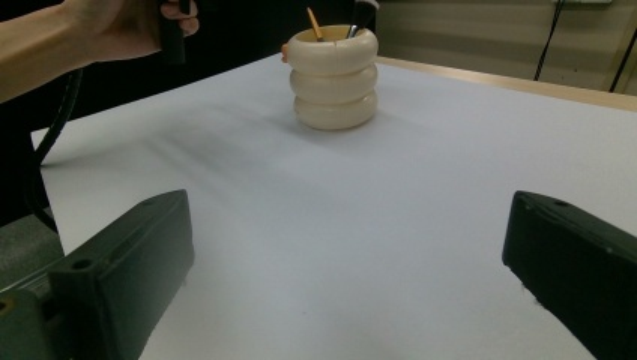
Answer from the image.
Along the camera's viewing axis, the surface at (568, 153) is 29 centimetres out.
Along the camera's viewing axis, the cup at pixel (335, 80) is 34 centimetres out.
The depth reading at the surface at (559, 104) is 37 centimetres.
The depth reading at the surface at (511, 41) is 130 centimetres.
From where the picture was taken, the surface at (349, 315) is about 19 centimetres away.
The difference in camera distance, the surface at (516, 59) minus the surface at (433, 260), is 110 centimetres.
